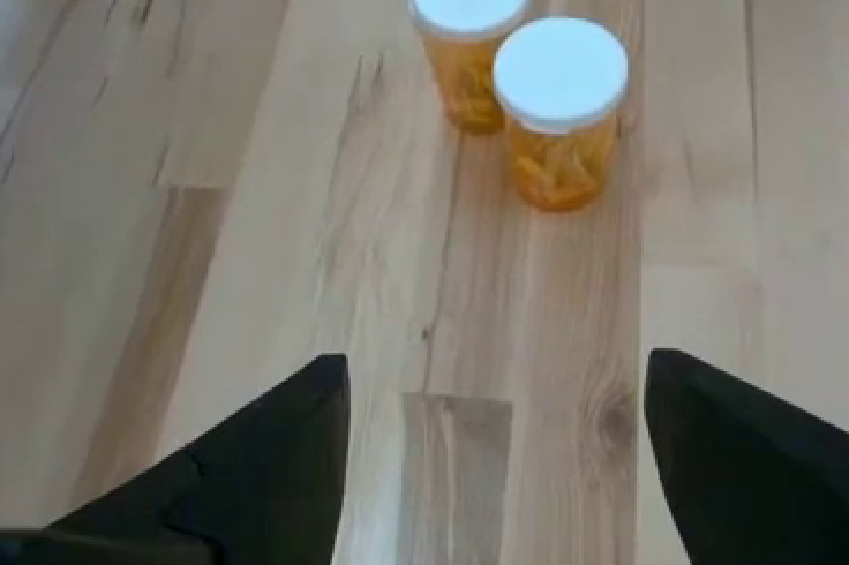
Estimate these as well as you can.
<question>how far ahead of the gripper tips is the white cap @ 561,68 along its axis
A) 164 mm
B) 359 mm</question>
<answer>A)</answer>
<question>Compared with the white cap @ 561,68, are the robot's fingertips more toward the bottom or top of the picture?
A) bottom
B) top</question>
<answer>A)</answer>
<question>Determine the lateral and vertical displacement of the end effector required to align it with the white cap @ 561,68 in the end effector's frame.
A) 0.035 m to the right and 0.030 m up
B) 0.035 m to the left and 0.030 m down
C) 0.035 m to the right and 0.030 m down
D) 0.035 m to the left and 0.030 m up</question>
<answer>A)</answer>
